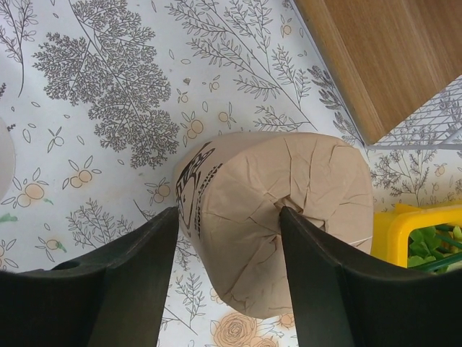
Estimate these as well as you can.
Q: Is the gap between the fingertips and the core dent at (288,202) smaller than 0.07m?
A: Yes.
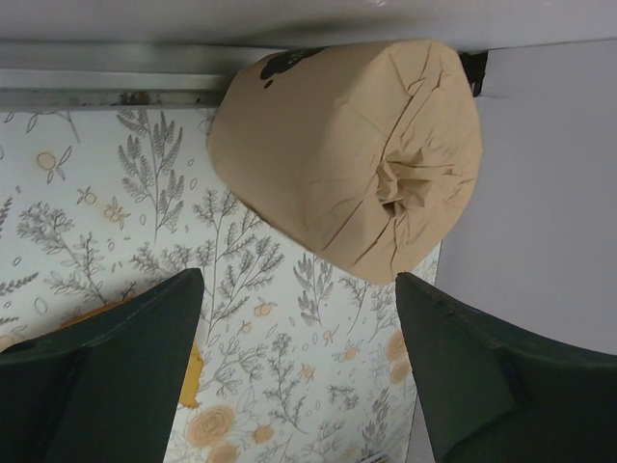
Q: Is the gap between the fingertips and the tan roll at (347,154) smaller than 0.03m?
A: No.
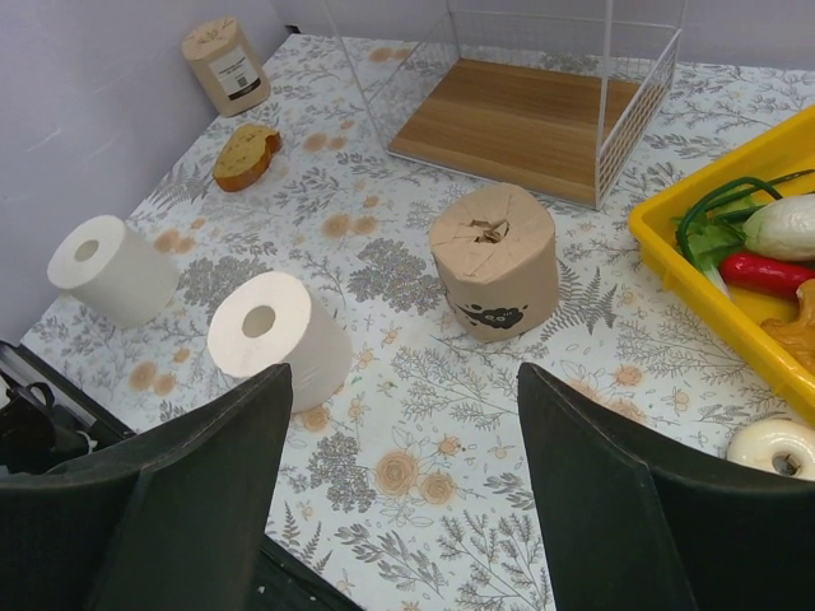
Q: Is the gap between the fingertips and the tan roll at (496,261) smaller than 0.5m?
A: Yes.
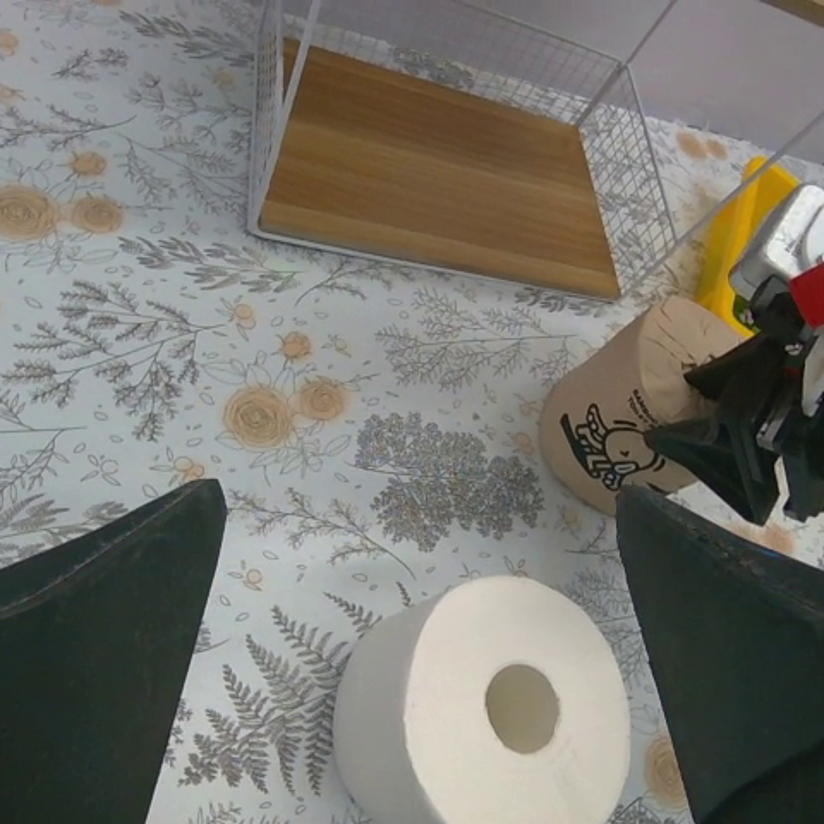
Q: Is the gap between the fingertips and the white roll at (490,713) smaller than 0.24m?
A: Yes.
